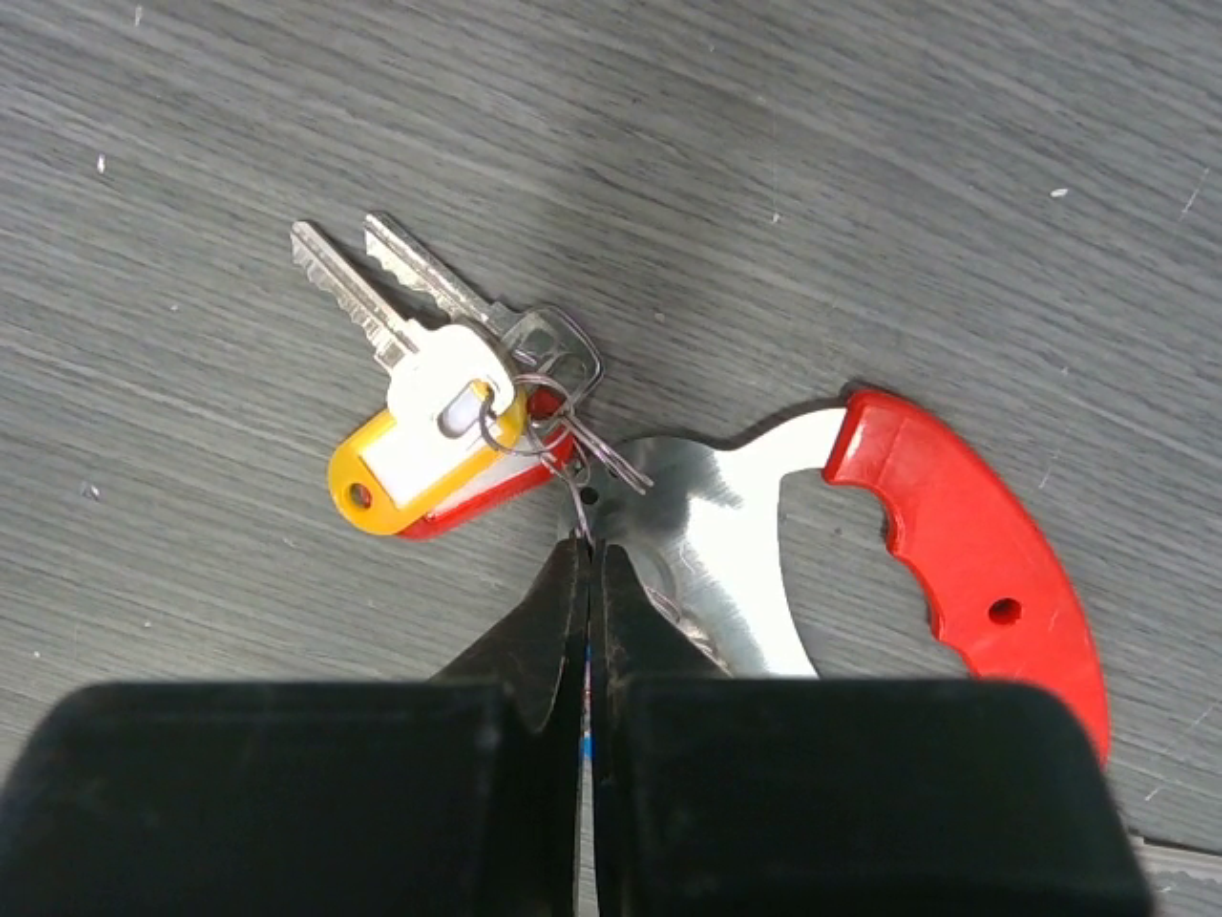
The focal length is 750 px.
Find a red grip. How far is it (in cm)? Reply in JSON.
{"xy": [999, 591], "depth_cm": 15.9}
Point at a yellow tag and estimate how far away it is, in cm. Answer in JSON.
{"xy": [363, 497], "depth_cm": 16.1}
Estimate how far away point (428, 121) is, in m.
0.132
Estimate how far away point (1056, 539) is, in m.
0.157
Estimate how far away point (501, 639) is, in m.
0.093
